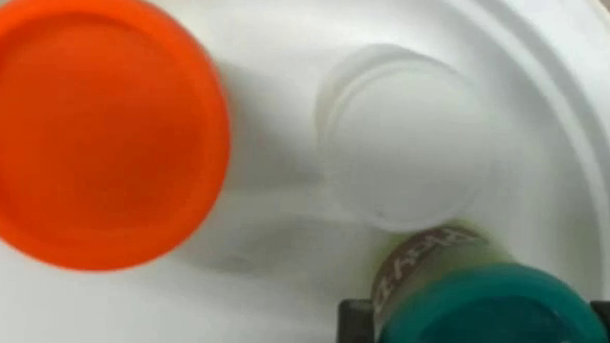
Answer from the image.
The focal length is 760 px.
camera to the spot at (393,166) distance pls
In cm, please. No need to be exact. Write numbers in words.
fourteen centimetres
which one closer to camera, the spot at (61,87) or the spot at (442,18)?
the spot at (61,87)
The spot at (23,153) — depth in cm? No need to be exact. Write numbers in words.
fourteen centimetres
